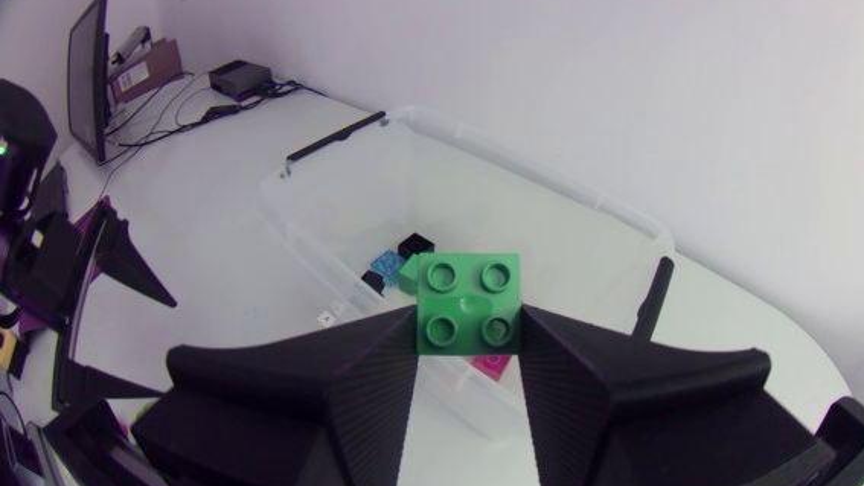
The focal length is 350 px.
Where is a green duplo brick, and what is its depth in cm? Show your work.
Position in the image: (468, 303)
Endpoints: (418, 303), (520, 303)
Apparent size = 520 - 418 = 102 px
Actual size: about 3.0 cm
Distance = focal length * actual size / apparent size = 350 * 3.0 / 102 = 10.3 cm
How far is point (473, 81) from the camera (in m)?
0.53
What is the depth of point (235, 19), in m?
0.77
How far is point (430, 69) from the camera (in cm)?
55.9
